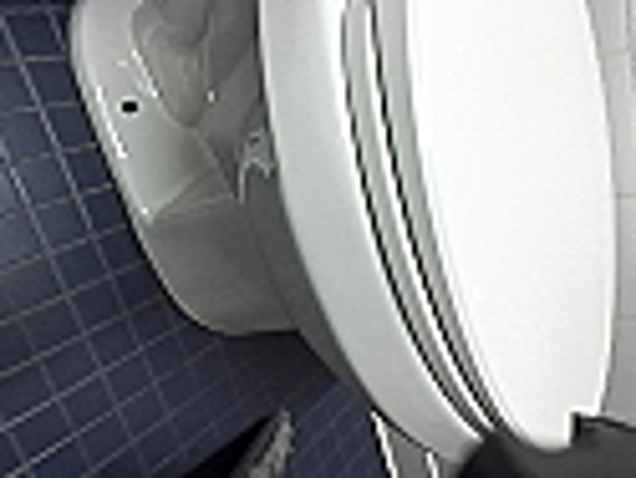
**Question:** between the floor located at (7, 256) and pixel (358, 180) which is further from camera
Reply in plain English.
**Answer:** The floor located at (7, 256) is the farther one.

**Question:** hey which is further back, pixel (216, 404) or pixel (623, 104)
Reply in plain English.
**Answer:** I'd go with pixel (216, 404).

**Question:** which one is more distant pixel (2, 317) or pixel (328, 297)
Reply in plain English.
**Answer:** Pixel (2, 317) is the more distant one.

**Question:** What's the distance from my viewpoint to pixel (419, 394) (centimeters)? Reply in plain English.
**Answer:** About 31.7 centimeters.

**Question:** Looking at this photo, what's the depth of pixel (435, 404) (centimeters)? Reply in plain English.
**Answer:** Approximately 32.1 centimeters.

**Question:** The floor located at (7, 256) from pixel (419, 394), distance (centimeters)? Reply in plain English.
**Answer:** About 46.3 centimeters, straight-line.

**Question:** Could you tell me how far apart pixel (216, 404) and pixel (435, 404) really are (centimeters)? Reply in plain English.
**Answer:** The distance is about 44.6 centimeters.

